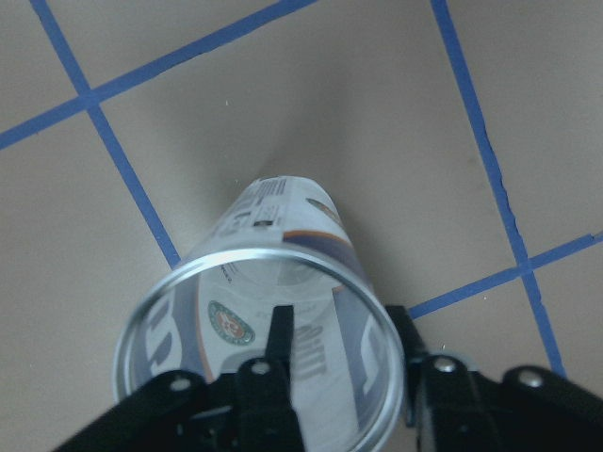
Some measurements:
> Point (528, 241) — depth?
Approximately 33.0 centimeters
> What is the depth value of point (308, 175)?
Approximately 31.5 centimeters
> Which one's further back, point (348, 28) or point (64, 368)?
Point (64, 368)
> Please tell me the depth of point (545, 208) as seen from the camera.
Approximately 32.5 centimeters
> What is the distance between the camera and point (180, 88)?
Approximately 30.0 centimeters
